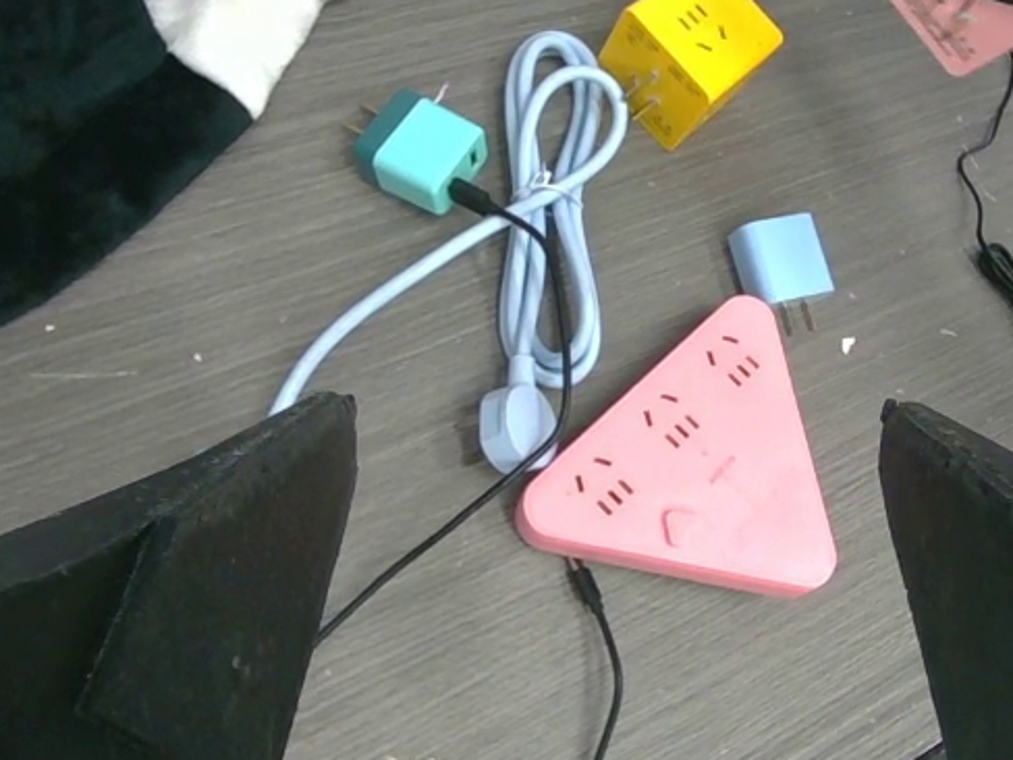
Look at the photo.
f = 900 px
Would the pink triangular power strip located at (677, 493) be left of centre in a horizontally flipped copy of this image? yes
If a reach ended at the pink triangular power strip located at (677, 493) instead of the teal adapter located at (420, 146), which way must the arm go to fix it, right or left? left
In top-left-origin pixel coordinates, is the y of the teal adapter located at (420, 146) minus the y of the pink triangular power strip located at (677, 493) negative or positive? negative
